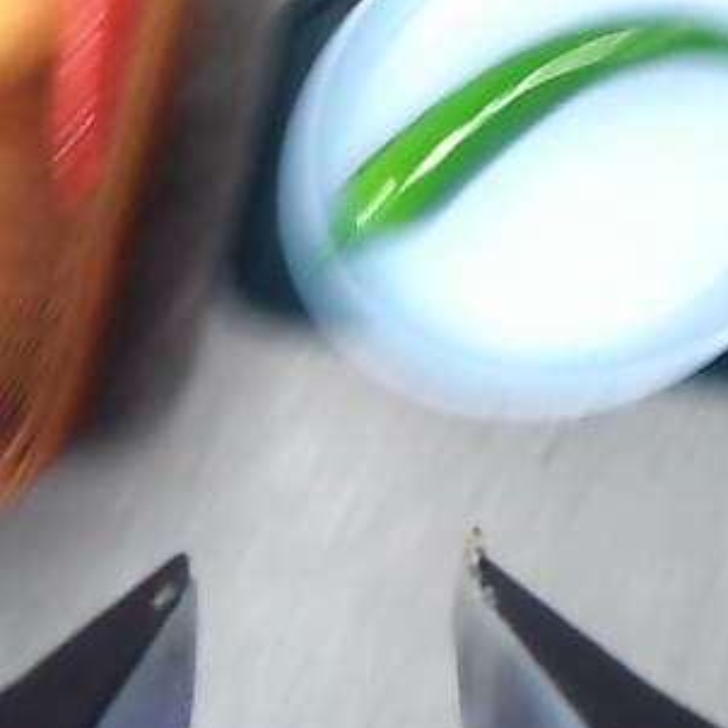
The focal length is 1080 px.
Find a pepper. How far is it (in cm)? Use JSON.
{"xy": [461, 133], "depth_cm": 38.7}
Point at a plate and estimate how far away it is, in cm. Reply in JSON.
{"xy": [615, 249], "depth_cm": 38.2}
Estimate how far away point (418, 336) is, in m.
0.39
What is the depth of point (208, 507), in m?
0.43
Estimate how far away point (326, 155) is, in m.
0.41
